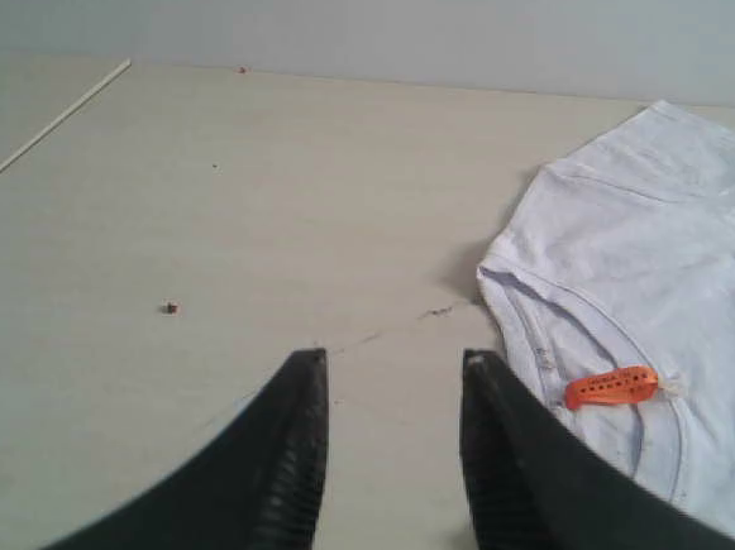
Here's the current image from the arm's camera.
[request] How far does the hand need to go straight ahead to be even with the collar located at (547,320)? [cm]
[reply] 23.4
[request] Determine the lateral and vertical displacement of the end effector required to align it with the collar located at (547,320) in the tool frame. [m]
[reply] 0.092 right and 0.113 down
